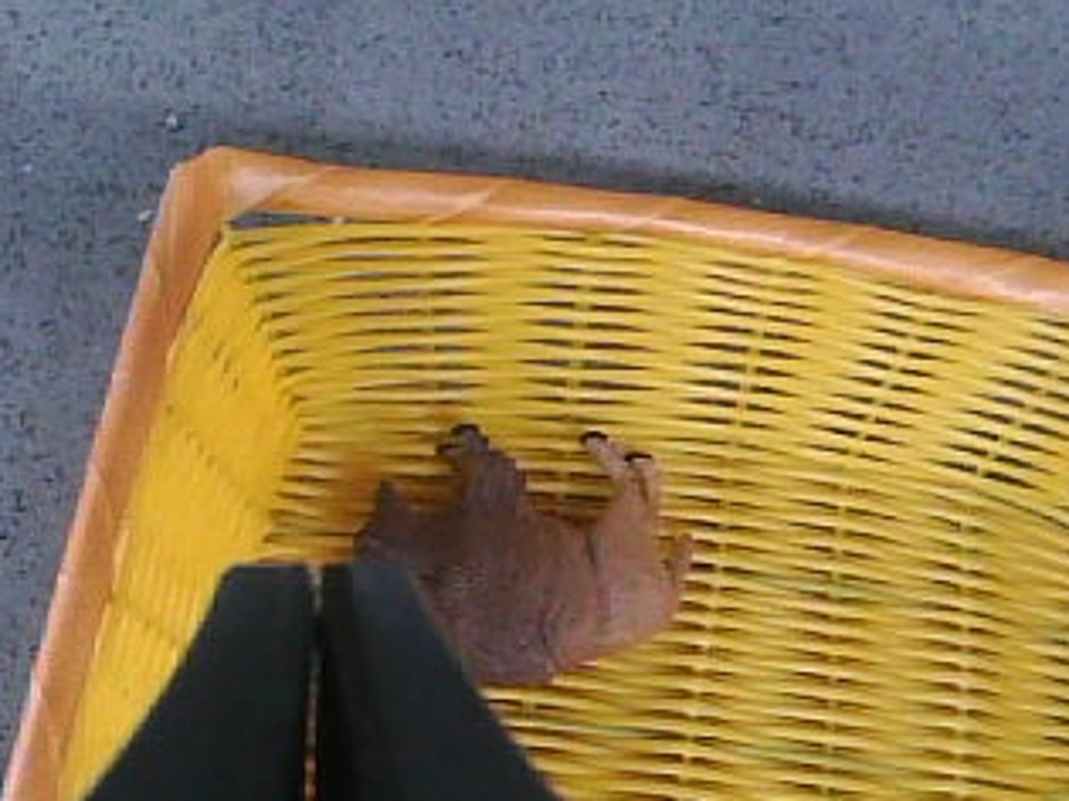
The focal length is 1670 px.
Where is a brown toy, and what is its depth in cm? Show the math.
Position in the image: (534, 592)
Opposite edges: (471, 425), (574, 662)
Size in pixels = sqrt((574 - 471)^2 + (662 - 425)^2) = 258 px
Physical size: about 6.2 cm
Distance from the camera = focal length * physical size / size in pixels = 1670 * 6.2 / 258 = 40.1 cm
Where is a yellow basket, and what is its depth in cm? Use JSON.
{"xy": [1009, 724], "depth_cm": 41.3}
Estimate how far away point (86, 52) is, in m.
0.51
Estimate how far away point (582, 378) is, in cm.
43.0
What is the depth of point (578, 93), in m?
0.51
